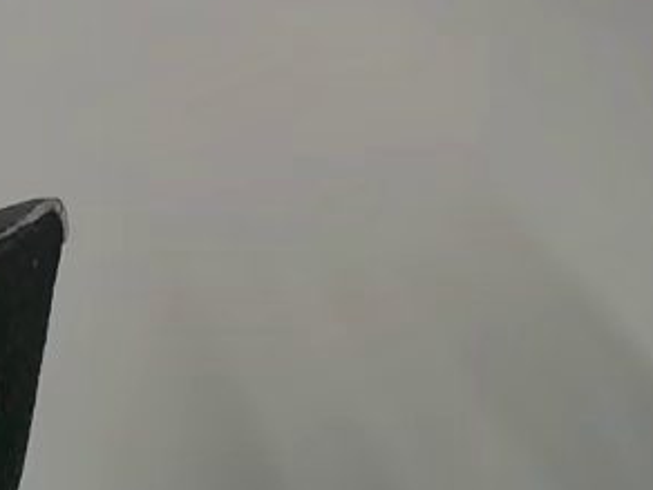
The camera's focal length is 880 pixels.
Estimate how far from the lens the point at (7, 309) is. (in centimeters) Estimated at 8.1 cm.
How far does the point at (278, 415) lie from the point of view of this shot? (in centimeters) The point at (278, 415) sits about 16.0 cm away.
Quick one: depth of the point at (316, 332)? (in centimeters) Maybe 17.0 cm.
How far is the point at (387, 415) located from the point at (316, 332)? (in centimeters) Straight line: 2.1 cm.
